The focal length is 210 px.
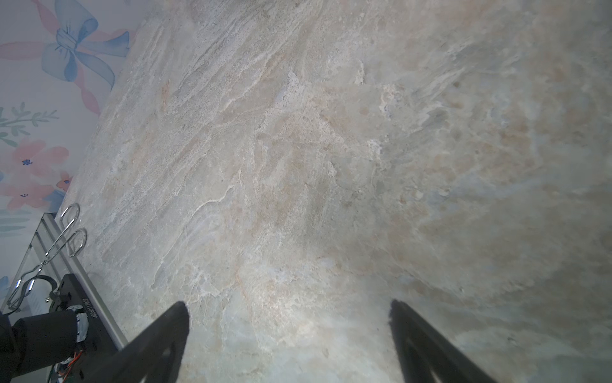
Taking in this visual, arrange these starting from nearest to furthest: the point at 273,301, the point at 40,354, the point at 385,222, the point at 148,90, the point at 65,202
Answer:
the point at 385,222 → the point at 273,301 → the point at 40,354 → the point at 148,90 → the point at 65,202

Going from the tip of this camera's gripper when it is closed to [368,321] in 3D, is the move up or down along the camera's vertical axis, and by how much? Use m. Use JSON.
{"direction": "down", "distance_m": 0.048}

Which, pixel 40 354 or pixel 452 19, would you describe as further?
pixel 40 354

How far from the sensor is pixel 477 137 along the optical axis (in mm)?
165

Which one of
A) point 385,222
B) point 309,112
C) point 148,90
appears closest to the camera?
point 385,222

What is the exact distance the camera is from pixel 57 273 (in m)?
0.393

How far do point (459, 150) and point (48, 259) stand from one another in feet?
2.198

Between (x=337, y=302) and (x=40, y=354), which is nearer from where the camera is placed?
(x=337, y=302)

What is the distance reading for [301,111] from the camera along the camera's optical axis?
23.9 cm

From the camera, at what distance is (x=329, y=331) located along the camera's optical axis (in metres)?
0.181

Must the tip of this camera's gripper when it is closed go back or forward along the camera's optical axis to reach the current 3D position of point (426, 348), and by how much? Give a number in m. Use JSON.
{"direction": "back", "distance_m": 0.024}

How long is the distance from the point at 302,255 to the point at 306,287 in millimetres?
26

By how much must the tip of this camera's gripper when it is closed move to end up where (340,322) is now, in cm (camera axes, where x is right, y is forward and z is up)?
(4.0, 8.5, -5.3)

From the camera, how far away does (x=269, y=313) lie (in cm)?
20.6

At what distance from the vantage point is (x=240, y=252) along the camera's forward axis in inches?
9.22

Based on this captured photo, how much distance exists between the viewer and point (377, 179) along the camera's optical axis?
0.622 feet

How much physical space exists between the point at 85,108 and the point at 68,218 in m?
0.223

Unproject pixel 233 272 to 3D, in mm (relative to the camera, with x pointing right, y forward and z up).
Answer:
(-65, 233, -84)

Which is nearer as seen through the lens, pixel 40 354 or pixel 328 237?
pixel 328 237

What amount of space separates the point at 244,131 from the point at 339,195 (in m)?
0.144

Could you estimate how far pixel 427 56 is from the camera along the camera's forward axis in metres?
0.192

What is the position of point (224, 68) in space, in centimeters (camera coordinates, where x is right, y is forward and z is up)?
(-9.8, 30.9, 16.3)

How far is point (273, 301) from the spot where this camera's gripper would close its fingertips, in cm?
12.4

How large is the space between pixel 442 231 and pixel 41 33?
0.692 m

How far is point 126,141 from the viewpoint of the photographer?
0.386m

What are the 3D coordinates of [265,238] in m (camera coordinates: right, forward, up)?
(-0.028, 0.224, -0.048)

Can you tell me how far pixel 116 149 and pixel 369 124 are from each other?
444 mm
